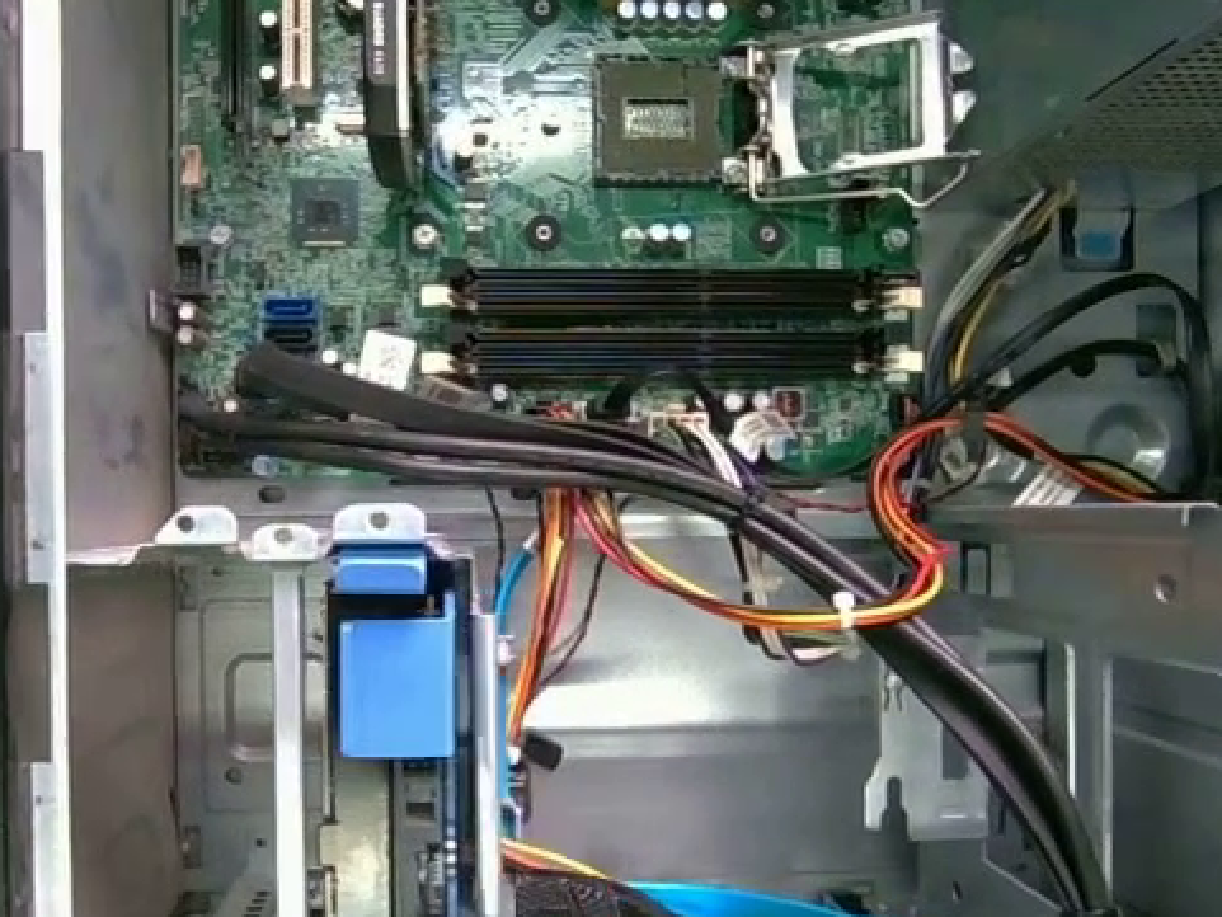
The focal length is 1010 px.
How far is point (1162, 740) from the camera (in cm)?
28.6
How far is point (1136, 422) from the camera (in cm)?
34.9
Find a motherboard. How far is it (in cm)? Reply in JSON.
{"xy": [468, 120], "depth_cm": 33.0}
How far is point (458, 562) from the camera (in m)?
0.203
